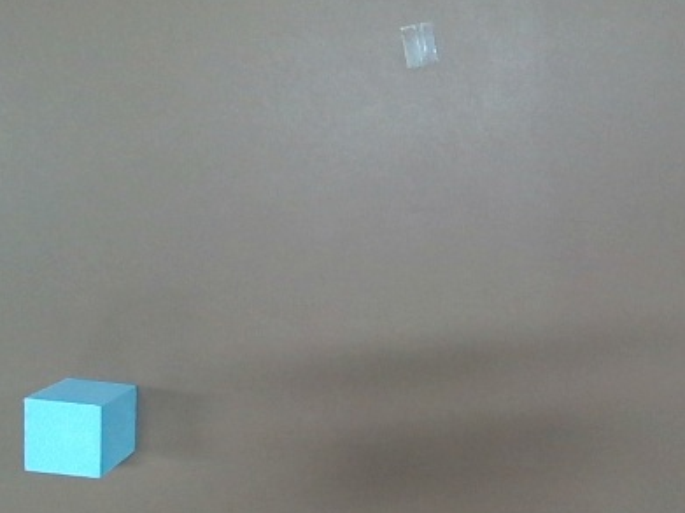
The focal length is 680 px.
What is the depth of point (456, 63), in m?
0.517
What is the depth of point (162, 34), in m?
0.515
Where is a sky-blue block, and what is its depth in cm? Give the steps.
Position in the image: (77, 421)
Edges: (80, 380), (80, 475)
Size in pixels = 475 − 380 = 95 px
True size ≈ 8.0 cm
Distance from the camera = focal length × true size ÷ size in pixels = 680 × 8.0 ÷ 95 = 57.3 cm
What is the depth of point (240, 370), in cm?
57.6
